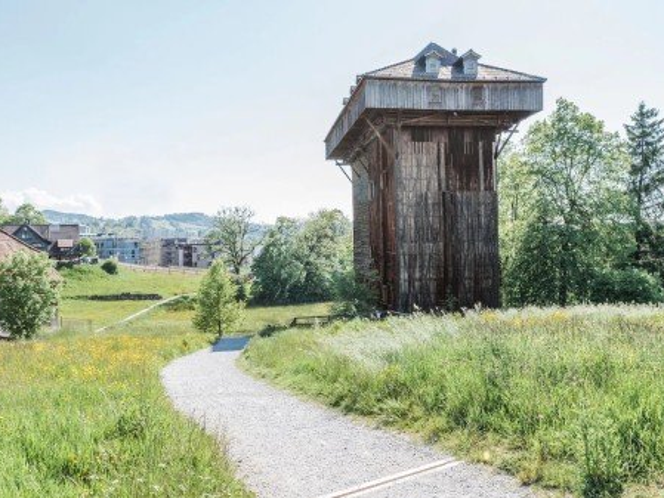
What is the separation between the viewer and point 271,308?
6365 cm

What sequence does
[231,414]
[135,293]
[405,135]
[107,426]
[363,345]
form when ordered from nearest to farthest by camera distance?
[107,426]
[231,414]
[363,345]
[405,135]
[135,293]

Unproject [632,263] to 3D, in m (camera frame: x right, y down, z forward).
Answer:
(20.23, 0.99, 38.57)

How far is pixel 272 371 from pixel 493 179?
62.0 feet

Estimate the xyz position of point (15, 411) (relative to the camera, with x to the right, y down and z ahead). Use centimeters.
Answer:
(-456, 234, 840)

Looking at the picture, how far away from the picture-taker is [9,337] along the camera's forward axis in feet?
109

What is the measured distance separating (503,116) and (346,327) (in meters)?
15.5

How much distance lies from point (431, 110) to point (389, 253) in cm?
763

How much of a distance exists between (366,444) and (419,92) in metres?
22.9

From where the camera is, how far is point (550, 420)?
7.11 m

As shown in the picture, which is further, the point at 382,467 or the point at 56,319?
the point at 56,319

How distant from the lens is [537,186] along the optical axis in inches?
1452

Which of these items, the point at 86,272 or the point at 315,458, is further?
the point at 86,272

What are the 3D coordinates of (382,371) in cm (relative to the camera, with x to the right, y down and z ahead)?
(91, 220, 1036)

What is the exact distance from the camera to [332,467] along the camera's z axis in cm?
724

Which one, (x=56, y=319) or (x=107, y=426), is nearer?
(x=107, y=426)

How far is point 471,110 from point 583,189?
12.1 meters

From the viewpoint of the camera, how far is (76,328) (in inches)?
1527

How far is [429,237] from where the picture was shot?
28781mm

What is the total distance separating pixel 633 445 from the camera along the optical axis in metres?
5.94

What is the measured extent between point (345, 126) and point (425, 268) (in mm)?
10375

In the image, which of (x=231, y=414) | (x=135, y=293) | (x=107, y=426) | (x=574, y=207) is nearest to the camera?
(x=107, y=426)

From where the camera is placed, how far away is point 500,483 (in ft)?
20.3
